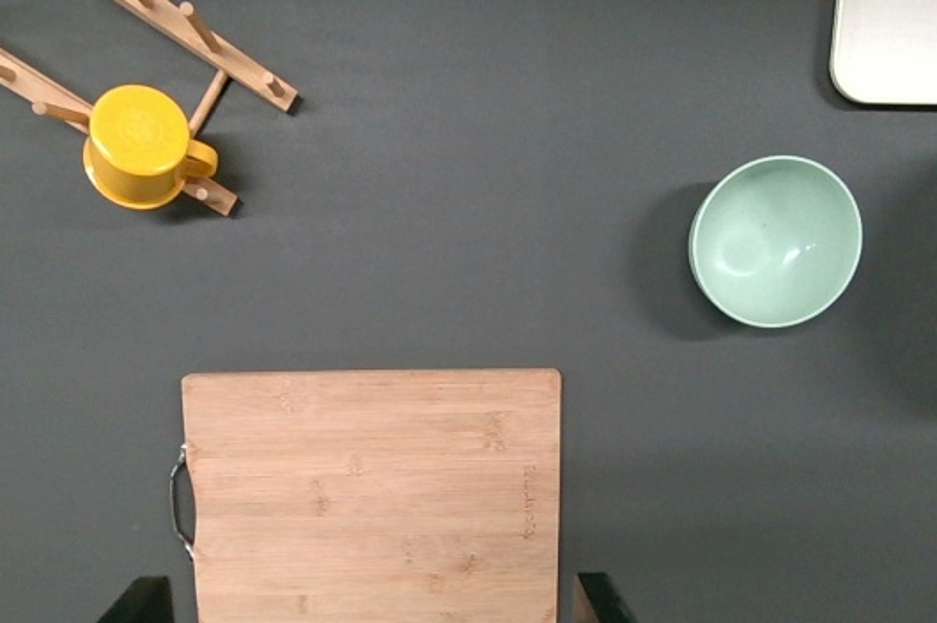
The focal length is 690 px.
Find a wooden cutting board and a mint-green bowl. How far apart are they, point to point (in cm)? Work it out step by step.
Wooden cutting board: pixel (369, 498), depth ≈ 61.6 cm
Mint-green bowl: pixel (774, 232), depth ≈ 58.1 cm
Difference in the image plane ≈ 41.8 cm
Depth difference = 61.6 - 58.1 = 3.5 cm
Total distance = √(difference in the image plane² + depth difference²) = √(41.8² + 3.5²) = 41.9 cm
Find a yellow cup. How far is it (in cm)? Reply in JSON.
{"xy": [140, 149], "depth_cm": 48.4}
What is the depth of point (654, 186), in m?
0.589
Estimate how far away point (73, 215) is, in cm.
59.7
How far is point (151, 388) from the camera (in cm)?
61.6
